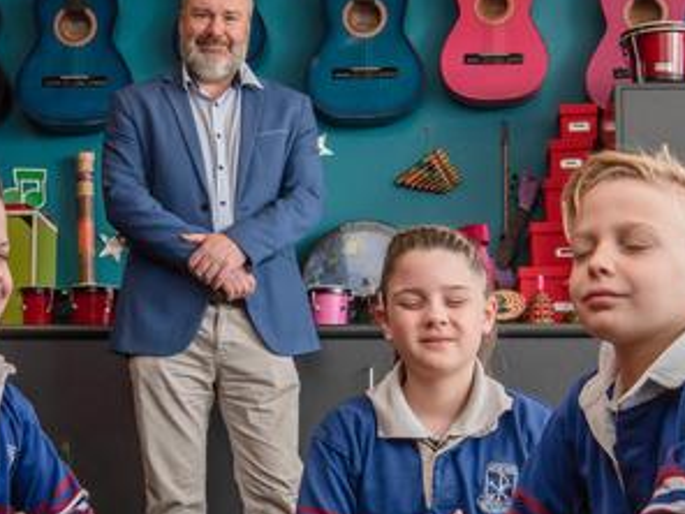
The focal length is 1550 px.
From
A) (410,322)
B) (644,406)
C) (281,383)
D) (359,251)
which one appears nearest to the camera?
(644,406)

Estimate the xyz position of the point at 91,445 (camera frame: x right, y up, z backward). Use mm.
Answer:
(-582, -437, -3557)

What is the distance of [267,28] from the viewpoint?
4740mm

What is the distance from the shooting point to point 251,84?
373cm

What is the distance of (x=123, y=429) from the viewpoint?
357 centimetres

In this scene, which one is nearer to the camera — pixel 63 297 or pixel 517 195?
pixel 63 297

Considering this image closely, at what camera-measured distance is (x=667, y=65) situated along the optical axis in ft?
12.2

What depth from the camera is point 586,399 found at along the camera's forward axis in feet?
6.53

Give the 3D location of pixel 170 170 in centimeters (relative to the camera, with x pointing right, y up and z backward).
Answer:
(-40, 20, -362)

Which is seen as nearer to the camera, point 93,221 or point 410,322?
point 410,322

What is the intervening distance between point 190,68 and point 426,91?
3.91 feet

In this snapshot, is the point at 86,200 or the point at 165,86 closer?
the point at 165,86

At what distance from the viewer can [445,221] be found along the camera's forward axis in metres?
4.63

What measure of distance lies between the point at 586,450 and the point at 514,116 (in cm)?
277

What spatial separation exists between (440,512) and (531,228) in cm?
206

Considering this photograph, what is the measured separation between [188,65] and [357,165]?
1.08 m

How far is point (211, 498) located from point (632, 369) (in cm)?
172

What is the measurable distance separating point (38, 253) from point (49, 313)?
21.8 inches

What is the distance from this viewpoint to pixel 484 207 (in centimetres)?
463

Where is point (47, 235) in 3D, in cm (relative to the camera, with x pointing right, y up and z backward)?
(-87, 6, -449)

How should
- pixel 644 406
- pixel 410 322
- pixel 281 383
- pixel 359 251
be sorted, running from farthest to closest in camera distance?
pixel 359 251 > pixel 281 383 > pixel 410 322 > pixel 644 406

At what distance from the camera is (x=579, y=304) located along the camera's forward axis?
2.00 m

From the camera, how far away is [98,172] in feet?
15.2
